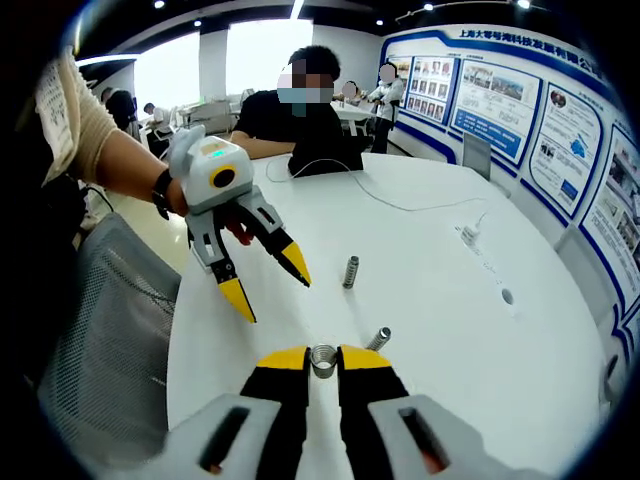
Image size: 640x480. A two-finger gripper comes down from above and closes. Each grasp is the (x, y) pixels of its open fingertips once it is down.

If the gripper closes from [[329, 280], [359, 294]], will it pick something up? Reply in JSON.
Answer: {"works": false, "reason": "misses"}

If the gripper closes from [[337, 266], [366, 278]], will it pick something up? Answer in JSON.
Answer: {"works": true}

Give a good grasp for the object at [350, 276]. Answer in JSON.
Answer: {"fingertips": [[335, 281], [365, 267]]}

